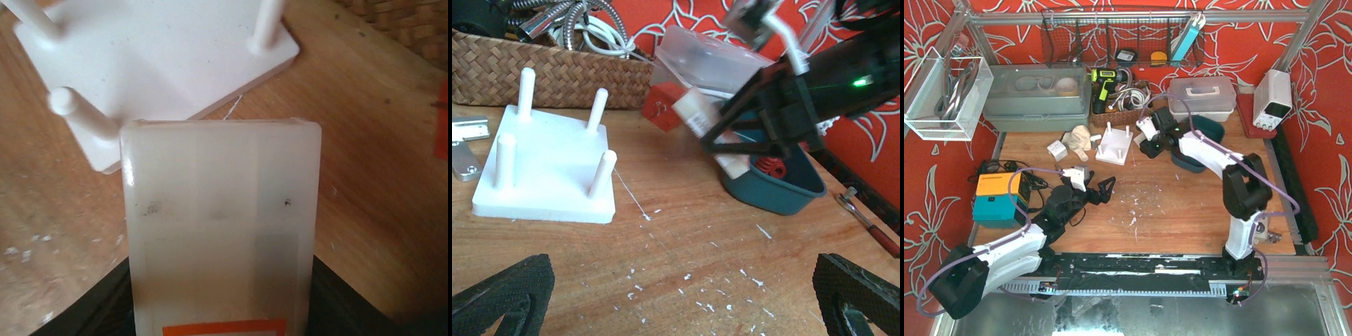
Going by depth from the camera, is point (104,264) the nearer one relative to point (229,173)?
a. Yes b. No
b
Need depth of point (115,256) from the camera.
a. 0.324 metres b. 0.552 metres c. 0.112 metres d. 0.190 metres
d
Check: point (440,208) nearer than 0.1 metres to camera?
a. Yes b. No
b
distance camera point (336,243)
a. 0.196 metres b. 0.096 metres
a
